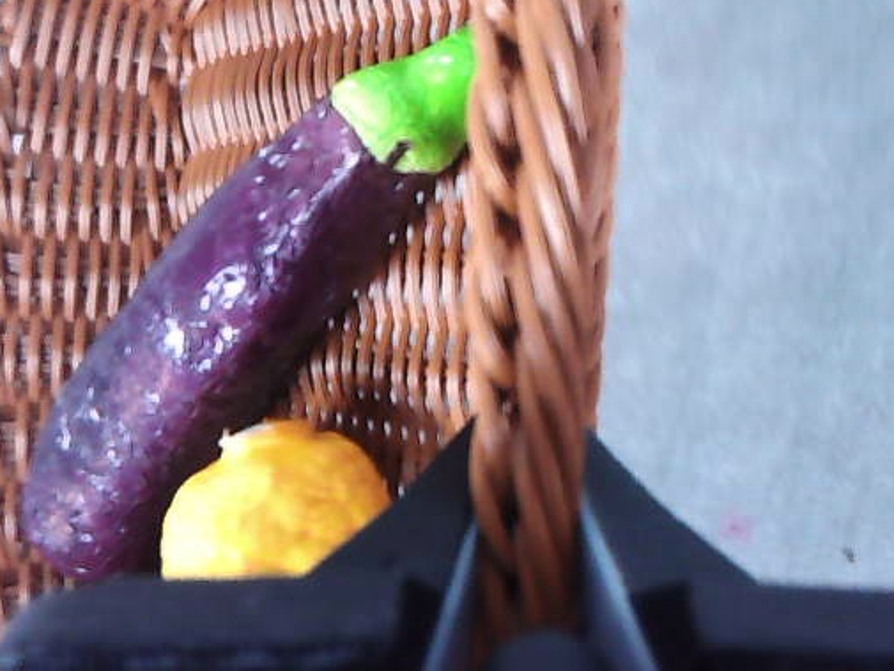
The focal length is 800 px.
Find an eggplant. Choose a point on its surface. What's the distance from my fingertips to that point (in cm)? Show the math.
Where the fingertips would meet: pixel (533, 425), depth ≈ 13.4 cm
Eggplant: pixel (238, 330), depth ≈ 17.8 cm
Forward = object depth - fingertip depth = 17.8 - 13.4 = 4.4 cm
Right of the fingertips ≈ -6.6 cm
Down from the fingertips ≈ -1.3 cm
Straight-line distance = √(forward² + right² + down²) = √(4.4² + (-6.6)² + (-1.3)²) = 8.0 cm
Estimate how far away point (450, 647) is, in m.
0.07
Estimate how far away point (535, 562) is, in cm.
9.6
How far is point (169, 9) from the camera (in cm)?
23.5
